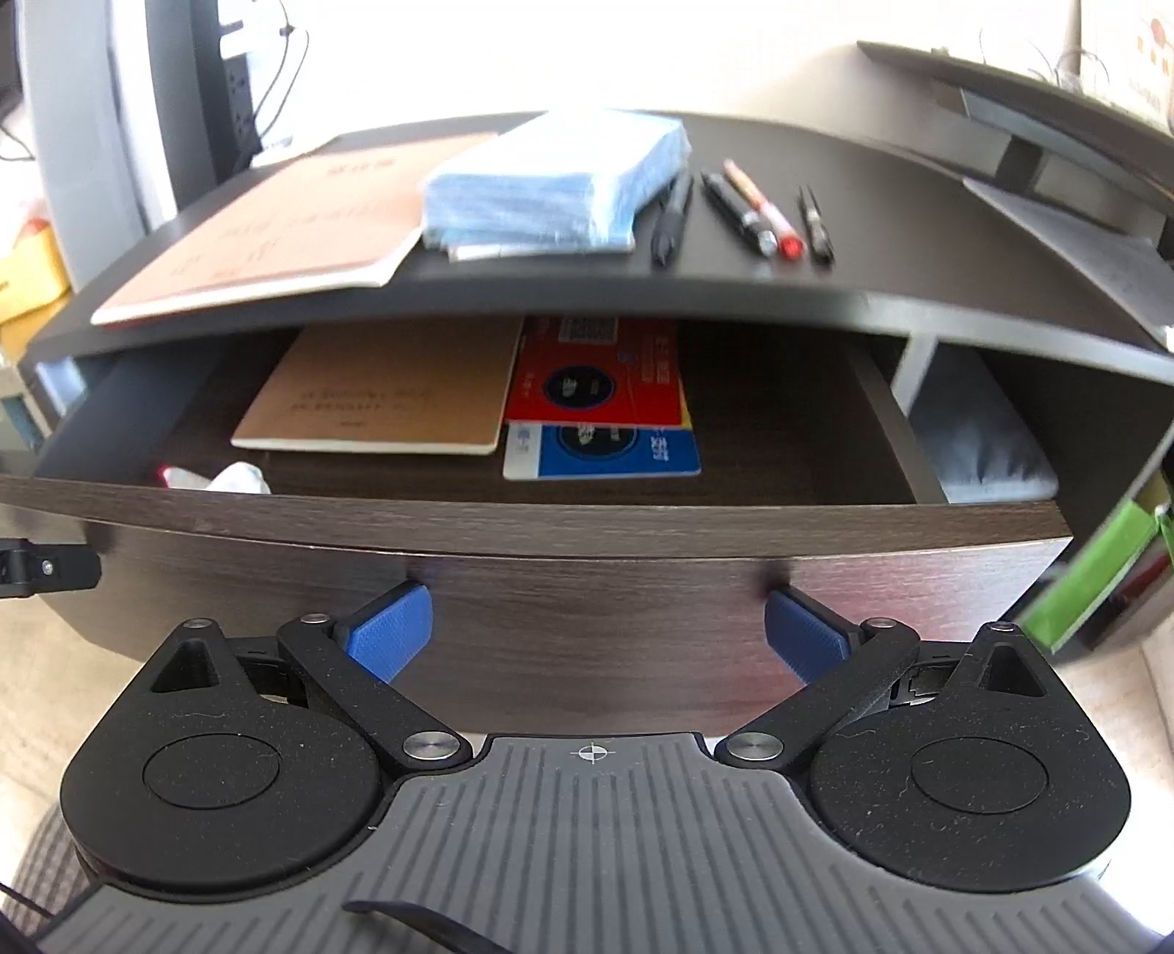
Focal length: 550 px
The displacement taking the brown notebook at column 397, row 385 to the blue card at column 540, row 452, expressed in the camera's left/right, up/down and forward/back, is 98 millimeters to the right, 45 millimeters down and 5 millimeters back.
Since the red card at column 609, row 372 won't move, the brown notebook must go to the right in the image to meet it.
